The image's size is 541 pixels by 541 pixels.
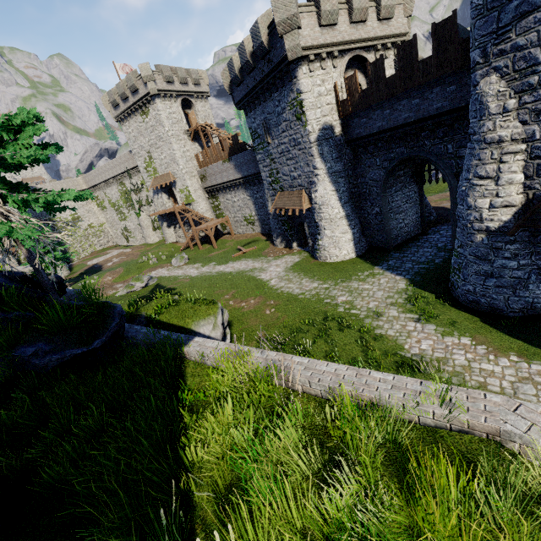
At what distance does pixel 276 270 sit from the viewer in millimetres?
23609

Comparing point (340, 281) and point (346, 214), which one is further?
point (346, 214)

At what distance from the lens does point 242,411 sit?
13.4 feet

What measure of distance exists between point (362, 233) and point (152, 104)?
32.3 meters

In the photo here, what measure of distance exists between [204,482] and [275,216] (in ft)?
86.6

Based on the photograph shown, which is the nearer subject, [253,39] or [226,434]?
[226,434]

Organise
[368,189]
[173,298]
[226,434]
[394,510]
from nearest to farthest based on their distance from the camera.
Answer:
1. [394,510]
2. [226,434]
3. [173,298]
4. [368,189]

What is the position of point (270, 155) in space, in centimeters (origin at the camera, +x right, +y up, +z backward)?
(-4, 1049, -2477)

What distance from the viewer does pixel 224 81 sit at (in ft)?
80.9

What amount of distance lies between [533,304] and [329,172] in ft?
45.5

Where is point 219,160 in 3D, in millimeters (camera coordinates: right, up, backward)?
(-6783, 14630, -35875)

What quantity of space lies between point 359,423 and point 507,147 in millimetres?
11696

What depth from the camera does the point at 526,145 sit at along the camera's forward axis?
9.47m

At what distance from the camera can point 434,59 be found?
13.0 metres

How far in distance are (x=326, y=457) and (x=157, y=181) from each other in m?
44.8

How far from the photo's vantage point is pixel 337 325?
46.0 feet

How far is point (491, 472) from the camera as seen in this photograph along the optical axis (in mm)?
2793

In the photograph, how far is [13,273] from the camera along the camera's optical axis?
7.57m

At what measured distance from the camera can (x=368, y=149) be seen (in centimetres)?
1919

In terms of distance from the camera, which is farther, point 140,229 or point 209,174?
point 140,229

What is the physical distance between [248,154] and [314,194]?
13.4m

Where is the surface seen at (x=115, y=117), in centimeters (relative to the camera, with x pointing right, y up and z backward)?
(-2279, 2255, -3975)

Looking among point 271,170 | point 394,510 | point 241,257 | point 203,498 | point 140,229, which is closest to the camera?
point 394,510
